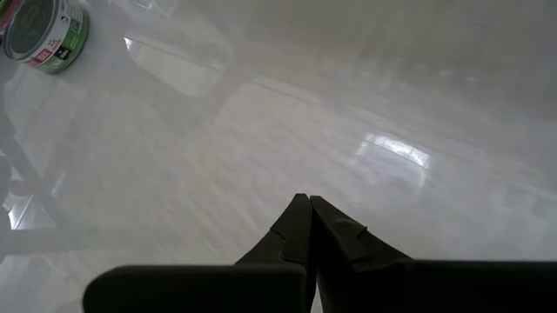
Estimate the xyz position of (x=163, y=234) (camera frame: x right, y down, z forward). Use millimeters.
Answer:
(-86, 56, 204)

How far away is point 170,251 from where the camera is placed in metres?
0.198

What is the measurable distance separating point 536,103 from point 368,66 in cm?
8.5

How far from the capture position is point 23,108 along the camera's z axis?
0.323 meters

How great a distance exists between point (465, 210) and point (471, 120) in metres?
0.047

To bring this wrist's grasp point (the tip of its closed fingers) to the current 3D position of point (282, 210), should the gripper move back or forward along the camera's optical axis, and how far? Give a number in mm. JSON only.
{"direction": "forward", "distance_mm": 64}

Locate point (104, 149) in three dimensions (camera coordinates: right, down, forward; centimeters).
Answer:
(-16.0, -0.7, 25.2)

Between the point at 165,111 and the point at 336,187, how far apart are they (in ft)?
0.509

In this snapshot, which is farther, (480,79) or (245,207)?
(245,207)

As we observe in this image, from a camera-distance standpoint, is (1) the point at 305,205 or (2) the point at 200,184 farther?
(2) the point at 200,184

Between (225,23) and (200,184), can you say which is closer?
(200,184)

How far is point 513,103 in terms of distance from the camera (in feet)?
0.454

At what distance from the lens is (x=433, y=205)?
142 mm

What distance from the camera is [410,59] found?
0.536 feet

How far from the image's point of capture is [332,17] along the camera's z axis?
19.0 cm

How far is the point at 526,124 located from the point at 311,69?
4.73 inches

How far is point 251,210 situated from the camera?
7.12 inches

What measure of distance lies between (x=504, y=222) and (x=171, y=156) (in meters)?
0.211

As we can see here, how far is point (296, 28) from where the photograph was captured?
200mm

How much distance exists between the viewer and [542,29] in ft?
0.462

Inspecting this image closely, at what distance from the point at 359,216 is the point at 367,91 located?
7.4 centimetres

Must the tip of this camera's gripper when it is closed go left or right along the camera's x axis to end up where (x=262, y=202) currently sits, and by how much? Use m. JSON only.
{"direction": "left", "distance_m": 0.023}

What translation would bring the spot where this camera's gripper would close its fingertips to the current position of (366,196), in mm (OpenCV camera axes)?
(37, 4, 46)

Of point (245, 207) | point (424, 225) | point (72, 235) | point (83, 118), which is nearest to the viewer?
point (424, 225)

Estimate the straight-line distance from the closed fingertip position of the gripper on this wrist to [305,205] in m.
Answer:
0.016

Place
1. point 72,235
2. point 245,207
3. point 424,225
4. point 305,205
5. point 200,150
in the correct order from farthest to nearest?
1. point 72,235
2. point 200,150
3. point 245,207
4. point 424,225
5. point 305,205

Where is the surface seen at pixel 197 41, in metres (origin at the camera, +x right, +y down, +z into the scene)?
(-0.071, -0.098, 0.236)
